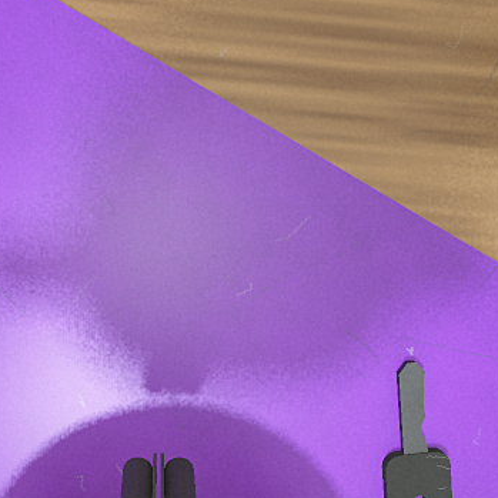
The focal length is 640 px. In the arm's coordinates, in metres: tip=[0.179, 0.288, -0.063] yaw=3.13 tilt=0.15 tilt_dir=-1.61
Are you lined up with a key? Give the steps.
Key: at (414, 455)
Spot straight below the gripper: (158, 420)
Gap right in the image ~ 0.072 m
Gap up in the image ~ -0.009 m
Image right, in the arm's axes = (cos(yaw), sin(yaw)) = (cos(3.13), sin(3.13)) = (-1.000, 0.012)
Image up, in the arm's axes = (-sin(yaw), cos(yaw)) = (-0.012, -1.000)
Move = gap right * image right + gap up * image up = 0.072 * (-1.000, 0.012) + (-0.009) * (-0.012, -1.000) = (-0.072, 0.010) m
Goal = tip + move = (0.179, 0.288) + (-0.072, 0.010) = (0.107, 0.298) m
Distance to move = sqrt((-0.072)**2 + 0.010**2) = 0.073 m
Lined up (within 0.02 m)? 0.073 >= 0.02, so no
